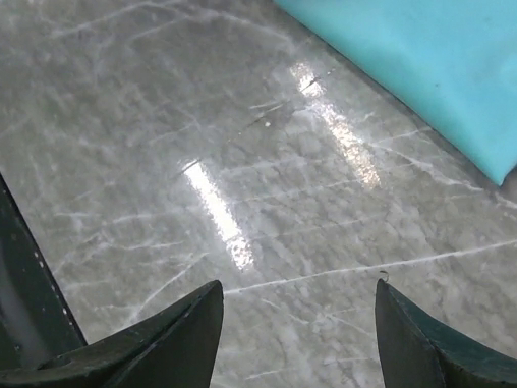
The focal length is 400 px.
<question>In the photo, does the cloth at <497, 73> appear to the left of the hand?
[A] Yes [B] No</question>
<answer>B</answer>
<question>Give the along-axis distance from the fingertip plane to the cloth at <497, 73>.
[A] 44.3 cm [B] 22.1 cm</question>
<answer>B</answer>
